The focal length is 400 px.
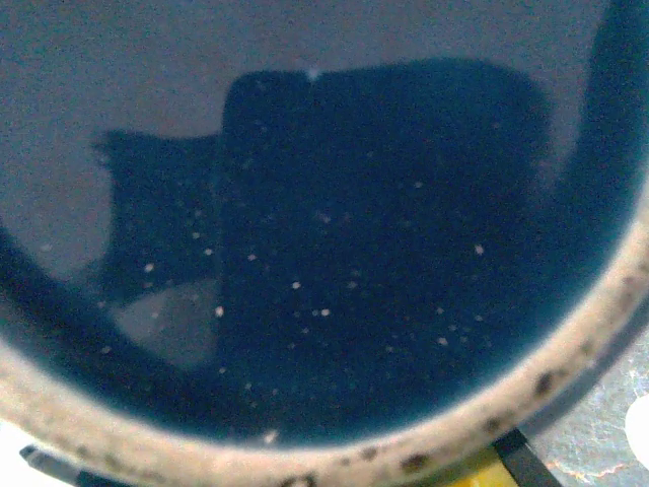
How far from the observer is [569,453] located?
470mm

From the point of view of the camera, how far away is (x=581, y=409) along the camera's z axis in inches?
18.20

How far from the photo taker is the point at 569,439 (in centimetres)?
47.4

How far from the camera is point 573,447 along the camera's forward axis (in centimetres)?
46.7

